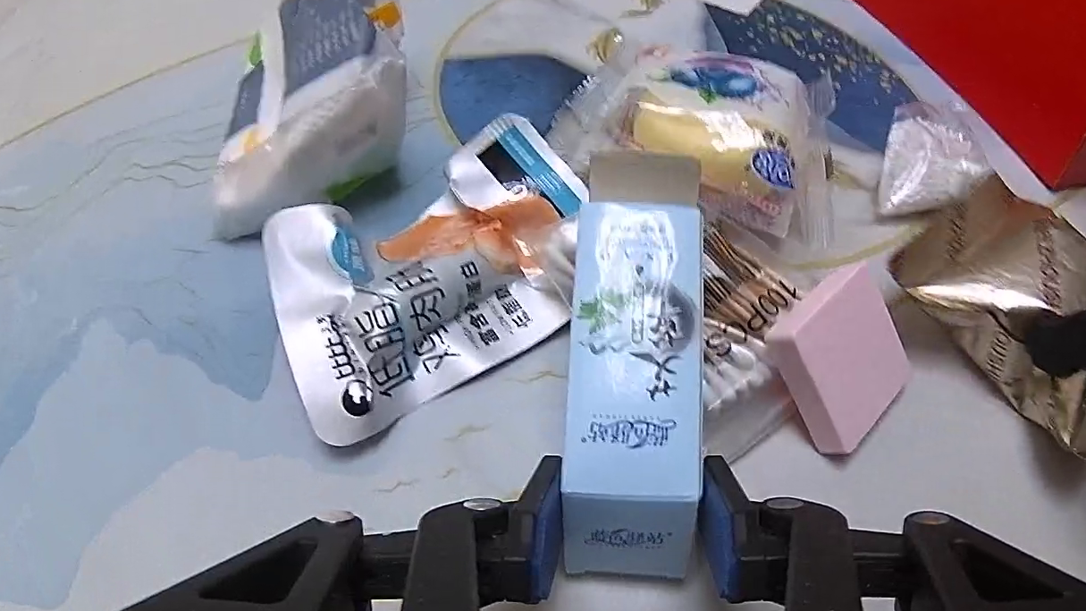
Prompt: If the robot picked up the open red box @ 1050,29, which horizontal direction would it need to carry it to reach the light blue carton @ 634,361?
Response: Left.

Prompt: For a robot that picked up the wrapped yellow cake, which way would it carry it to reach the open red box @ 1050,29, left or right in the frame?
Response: Right.

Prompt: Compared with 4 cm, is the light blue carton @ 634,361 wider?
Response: No.

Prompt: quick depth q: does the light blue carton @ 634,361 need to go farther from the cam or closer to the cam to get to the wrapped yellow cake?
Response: Farther.

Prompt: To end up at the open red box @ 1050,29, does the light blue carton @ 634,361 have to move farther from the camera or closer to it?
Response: Farther.

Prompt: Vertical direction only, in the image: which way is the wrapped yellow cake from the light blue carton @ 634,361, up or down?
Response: Up.

